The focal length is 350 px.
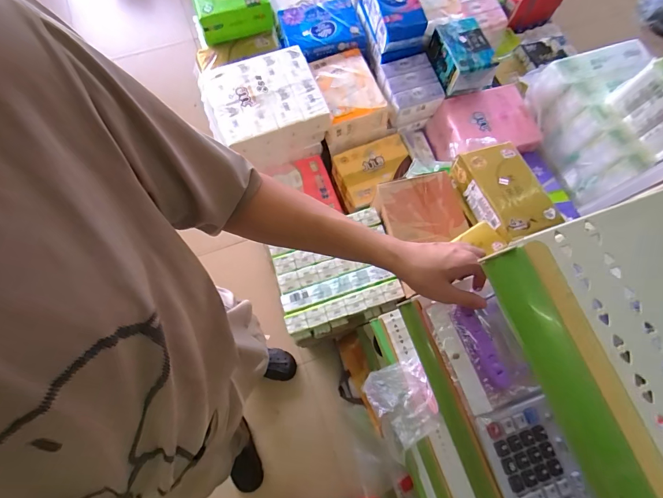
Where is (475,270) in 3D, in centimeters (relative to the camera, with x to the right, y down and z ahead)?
(18.3, 2.8, 44.5)

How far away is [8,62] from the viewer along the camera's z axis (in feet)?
0.56

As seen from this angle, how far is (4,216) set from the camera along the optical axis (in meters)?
0.18

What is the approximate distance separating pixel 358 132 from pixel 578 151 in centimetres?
71.5

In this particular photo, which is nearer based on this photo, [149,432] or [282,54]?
[149,432]

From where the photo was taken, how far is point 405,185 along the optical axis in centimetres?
99.9

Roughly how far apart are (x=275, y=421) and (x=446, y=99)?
1440mm

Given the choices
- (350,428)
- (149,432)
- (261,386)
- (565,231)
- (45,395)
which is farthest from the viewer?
(261,386)

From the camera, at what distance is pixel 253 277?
1661 mm

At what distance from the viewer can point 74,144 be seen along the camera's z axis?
0.677ft

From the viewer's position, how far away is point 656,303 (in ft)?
0.76

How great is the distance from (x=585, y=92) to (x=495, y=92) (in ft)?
0.94

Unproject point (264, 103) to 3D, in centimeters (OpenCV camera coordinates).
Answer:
(-21.4, -46.3, 111.5)

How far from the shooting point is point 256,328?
2.455ft

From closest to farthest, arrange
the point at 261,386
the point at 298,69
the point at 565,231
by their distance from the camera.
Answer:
1. the point at 565,231
2. the point at 298,69
3. the point at 261,386

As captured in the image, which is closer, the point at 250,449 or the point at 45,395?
the point at 45,395

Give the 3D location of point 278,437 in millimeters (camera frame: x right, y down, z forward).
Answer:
(-226, 796, 1467)

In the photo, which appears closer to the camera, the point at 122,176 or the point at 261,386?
the point at 122,176

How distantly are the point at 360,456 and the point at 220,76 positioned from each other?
4.695 feet

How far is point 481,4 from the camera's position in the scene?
1.33 meters

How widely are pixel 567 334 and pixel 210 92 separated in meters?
1.16

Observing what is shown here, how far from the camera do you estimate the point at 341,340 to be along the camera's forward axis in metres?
1.30

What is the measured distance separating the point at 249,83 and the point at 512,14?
4.298 feet
